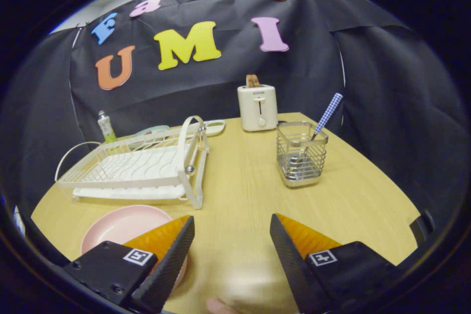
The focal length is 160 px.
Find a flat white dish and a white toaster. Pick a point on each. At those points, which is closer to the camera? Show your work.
Flat white dish: pixel (213, 127), depth ≈ 59.7 cm
White toaster: pixel (257, 107), depth ≈ 47.8 cm
Comparison: 47.8 < 59.7
Answer: white toaster
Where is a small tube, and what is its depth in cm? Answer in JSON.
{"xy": [106, 127], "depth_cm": 50.9}
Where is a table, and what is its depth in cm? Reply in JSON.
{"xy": [240, 191], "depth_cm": 27.9}
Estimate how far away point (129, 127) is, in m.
0.800
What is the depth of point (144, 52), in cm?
58.7
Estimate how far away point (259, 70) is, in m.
0.706
